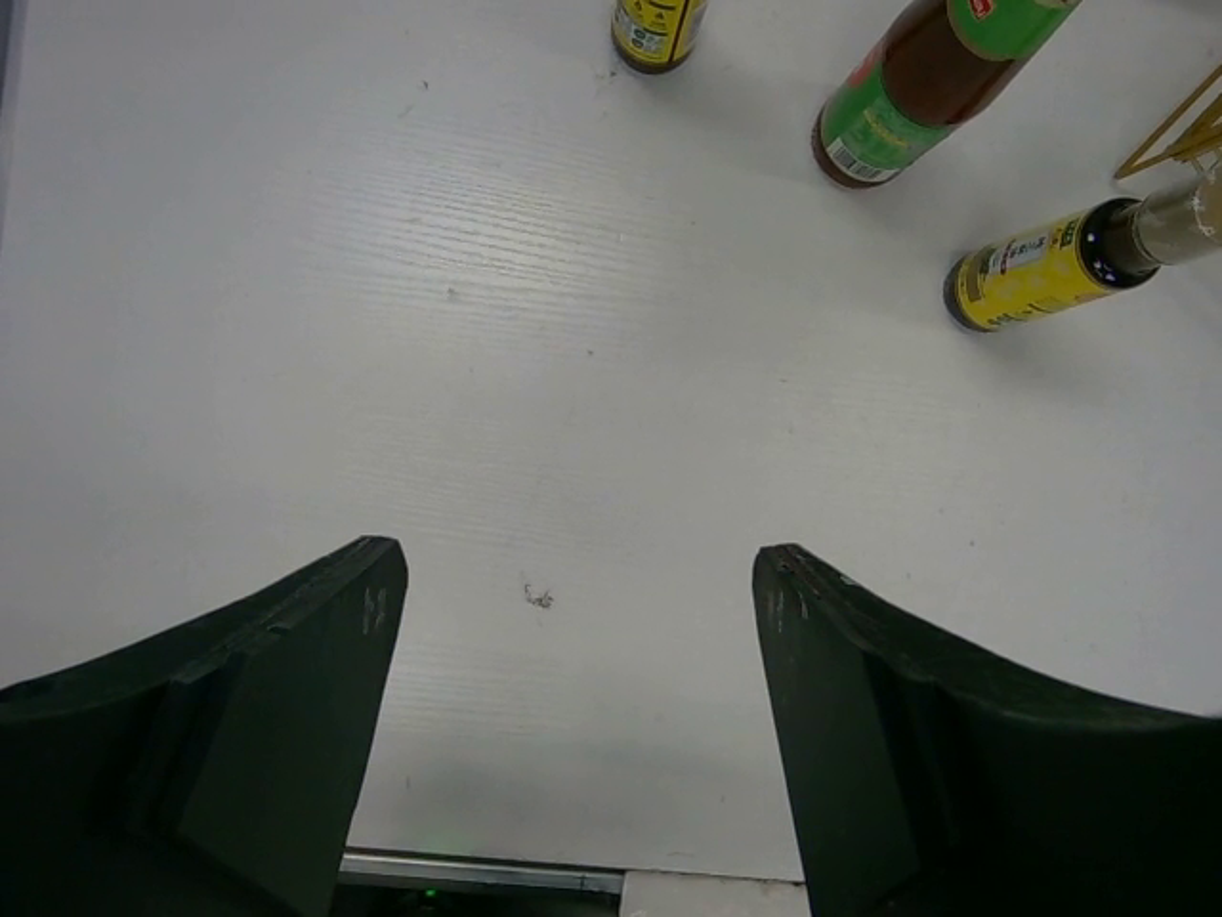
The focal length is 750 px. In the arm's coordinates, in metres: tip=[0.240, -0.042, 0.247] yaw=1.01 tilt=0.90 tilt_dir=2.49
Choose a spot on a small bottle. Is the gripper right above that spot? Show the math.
Small bottle: at (1096, 253)
Spot straight below the gripper: (544, 508)
Gap right in the image ≈ 0.214 m
Gap up in the image ≈ 0.105 m
Image right, in the arm's axes = (cos(yaw), sin(yaw)) = (cos(1.01), sin(1.01)) = (0.532, 0.847)
Image up, in the arm's axes = (-sin(yaw), cos(yaw)) = (-0.847, 0.532)
Move = gap right · image right + gap up · image up = 0.214 · (0.532, 0.847) + 0.105 · (-0.847, 0.532) = (0.025, 0.237) m
Goal = tip + move = (0.240, -0.042) + (0.025, 0.237) = (0.265, 0.195) m
Distance to move = √(0.025² + 0.237²) = 0.238 m
Lined up (within 0.02 m)? 0.238 ≥ 0.02, so no
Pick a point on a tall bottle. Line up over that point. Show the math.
Tall bottle: at (948, 56)
Spot straight below the gripper: (544, 508)
Gap right in the image ≈ 0.146 m
Gap up in the image ≈ 0.173 m
Image right, in the arm's axes = (cos(yaw), sin(yaw)) = (cos(1.01), sin(1.01)) = (0.532, 0.847)
Image up, in the arm's axes = (-sin(yaw), cos(yaw)) = (-0.847, 0.532)
Move = gap right · image right + gap up · image up = 0.146 · (0.532, 0.847) + 0.173 · (-0.847, 0.532) = (-0.069, 0.216) m
Goal = tip + move = (0.240, -0.042) + (-0.069, 0.216) = (0.171, 0.174) m
Distance to move = √((-0.069)² + 0.216²) = 0.227 m
Lined up before the move (within 0.02 m)? 0.227 ≥ 0.02, so no
